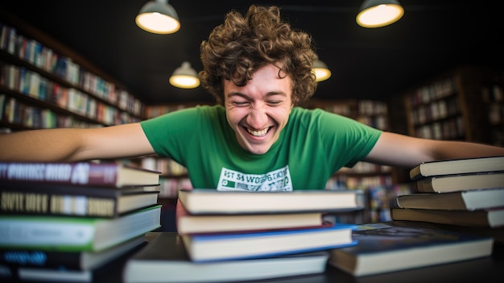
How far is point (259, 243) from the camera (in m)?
0.341
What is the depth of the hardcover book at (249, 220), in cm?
35.2
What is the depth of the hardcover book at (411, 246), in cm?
37.3
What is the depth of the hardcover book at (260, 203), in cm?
34.8
